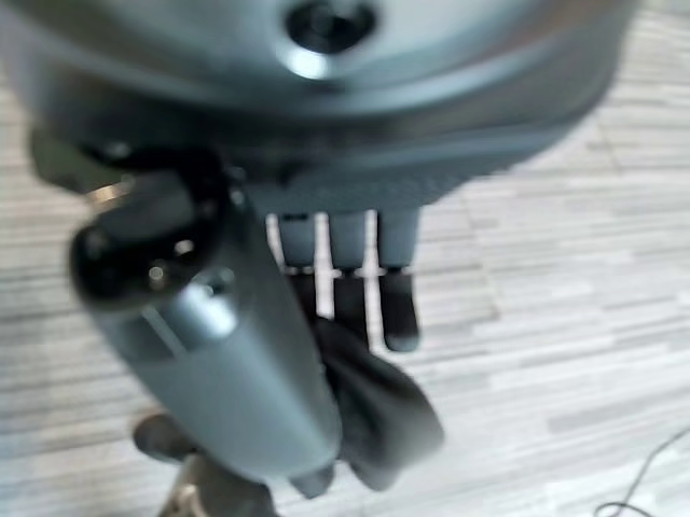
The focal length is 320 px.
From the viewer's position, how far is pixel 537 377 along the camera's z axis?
66.4cm

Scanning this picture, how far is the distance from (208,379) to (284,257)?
0.111 m

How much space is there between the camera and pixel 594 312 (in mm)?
705

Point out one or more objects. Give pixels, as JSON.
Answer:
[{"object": "floor", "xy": [562, 322]}]

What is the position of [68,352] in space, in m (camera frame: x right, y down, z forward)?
(-0.444, 0.135, 0.528)

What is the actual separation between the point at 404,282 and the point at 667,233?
97.8 cm

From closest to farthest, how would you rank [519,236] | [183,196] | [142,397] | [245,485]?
[183,196]
[245,485]
[142,397]
[519,236]

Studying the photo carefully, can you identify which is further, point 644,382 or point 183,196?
point 644,382

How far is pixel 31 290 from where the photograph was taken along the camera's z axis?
542 millimetres

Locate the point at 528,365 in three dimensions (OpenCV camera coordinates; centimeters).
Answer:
(37.9, 19.7, 66.5)

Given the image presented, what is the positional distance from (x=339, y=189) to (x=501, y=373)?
0.704 metres

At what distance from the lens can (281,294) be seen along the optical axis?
66 millimetres

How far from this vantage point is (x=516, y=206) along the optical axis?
0.742 m

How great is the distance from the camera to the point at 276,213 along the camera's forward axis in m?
0.080

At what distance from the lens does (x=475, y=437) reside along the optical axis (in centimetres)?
63.1

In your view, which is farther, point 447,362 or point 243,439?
point 447,362

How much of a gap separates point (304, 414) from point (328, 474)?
121mm

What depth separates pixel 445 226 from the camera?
27.93 inches
